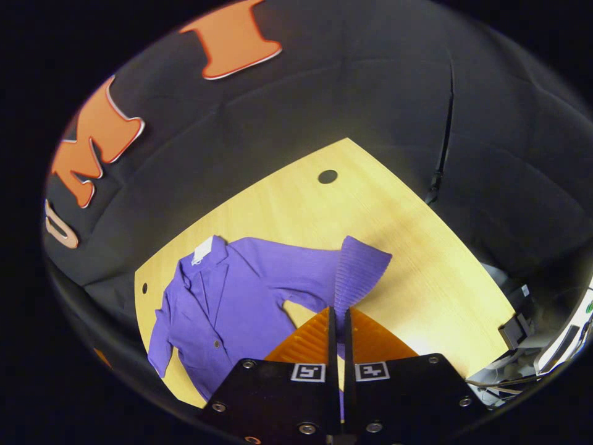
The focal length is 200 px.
Measured from the camera, the spot at <272, 317> is 350 mm away.
Relative to the camera, the spot at <175, 271> sits at a depth of 533 mm.
In this image, the depth of the spot at <328, 347> is roughly 85 mm.
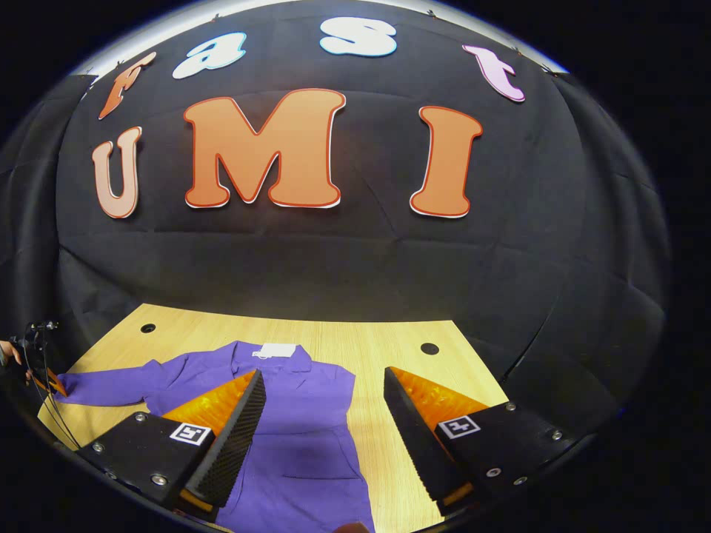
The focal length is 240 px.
Measured from the camera, the spot at <334, 299> is 661 mm away.
Relative to the camera, the spot at <144, 226> sits at a depth of 453 mm.
In this image, the depth of the spot at <365, 412> is roughly 392 mm.
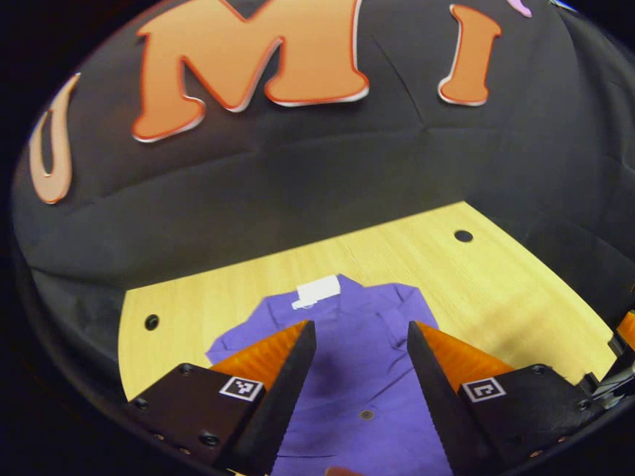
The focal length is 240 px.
Measured from the camera, the spot at <412, 312> is 409 mm away.
Relative to the camera, the spot at <318, 321> sits at a depth of 446 mm.
In this image, the depth of the spot at <449, 106> is roughly 339 mm.
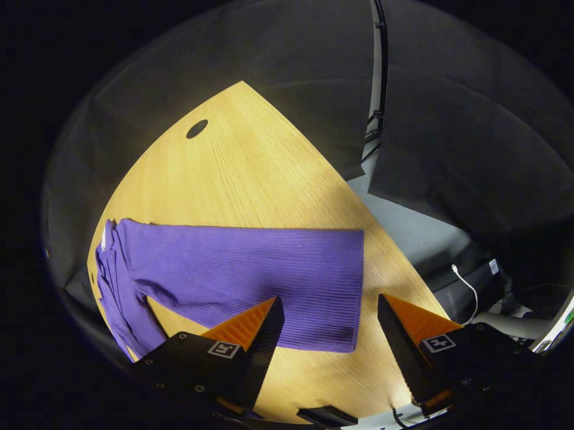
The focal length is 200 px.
Measured from the camera, the spot at <380, 132> is 692 mm away.
Relative to the camera, the spot at <484, 228> sits at a depth of 514 mm.
In this image, the depth of the spot at <316, 213> is roughly 186 mm.
